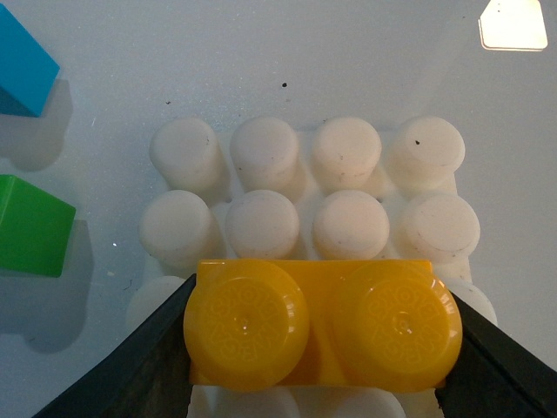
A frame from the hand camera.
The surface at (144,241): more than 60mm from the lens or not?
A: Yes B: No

A

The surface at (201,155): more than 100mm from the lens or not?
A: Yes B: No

A

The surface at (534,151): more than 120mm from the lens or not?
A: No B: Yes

B

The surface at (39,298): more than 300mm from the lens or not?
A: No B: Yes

A

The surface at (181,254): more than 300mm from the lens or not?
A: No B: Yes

A

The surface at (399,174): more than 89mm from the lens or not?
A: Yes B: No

A

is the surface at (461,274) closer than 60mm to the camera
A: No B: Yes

A

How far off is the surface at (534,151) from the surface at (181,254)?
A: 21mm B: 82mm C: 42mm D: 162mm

D

